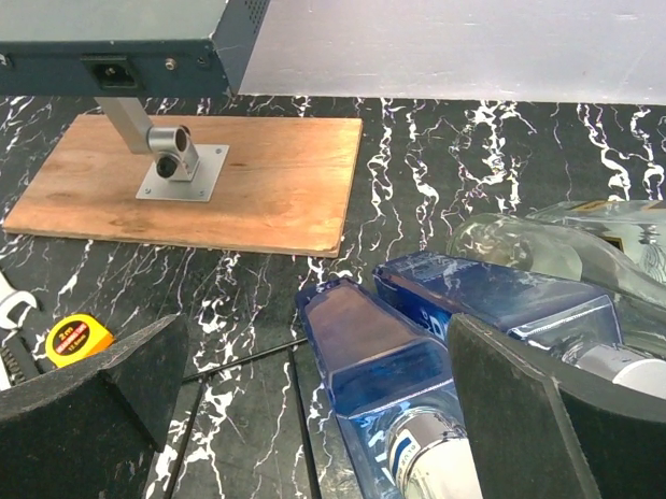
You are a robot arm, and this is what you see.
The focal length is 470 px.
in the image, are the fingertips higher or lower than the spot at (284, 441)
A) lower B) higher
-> B
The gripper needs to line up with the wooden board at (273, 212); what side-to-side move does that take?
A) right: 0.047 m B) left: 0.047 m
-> B
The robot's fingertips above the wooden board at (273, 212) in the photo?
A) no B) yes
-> A
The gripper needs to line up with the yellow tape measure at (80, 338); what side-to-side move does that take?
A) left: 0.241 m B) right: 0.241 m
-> A
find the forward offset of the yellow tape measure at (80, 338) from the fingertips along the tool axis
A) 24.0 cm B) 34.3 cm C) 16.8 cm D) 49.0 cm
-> C
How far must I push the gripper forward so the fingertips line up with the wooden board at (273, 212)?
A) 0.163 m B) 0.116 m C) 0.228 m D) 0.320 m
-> D
